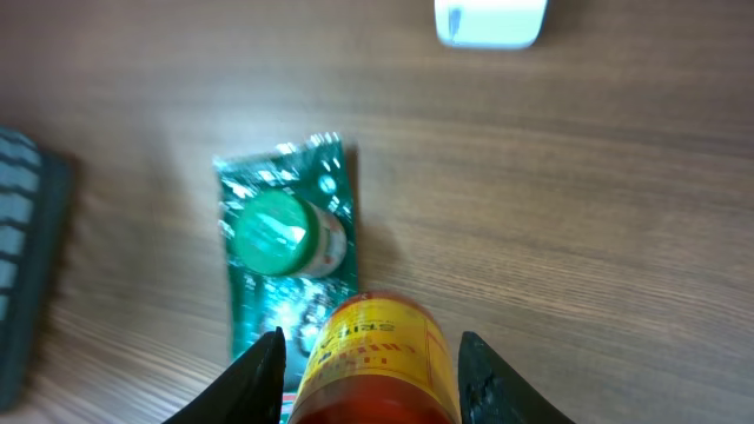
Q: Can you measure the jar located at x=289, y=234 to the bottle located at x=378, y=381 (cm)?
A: Roughly 21 centimetres in a straight line.
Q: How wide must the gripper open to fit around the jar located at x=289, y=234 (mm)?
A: Just about 61 millimetres.
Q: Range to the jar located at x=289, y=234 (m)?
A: 0.28 metres or so.
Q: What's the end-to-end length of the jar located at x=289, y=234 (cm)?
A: Roughly 9 centimetres.
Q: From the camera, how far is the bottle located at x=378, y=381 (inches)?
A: The camera is 3 inches from the bottle located at x=378, y=381.
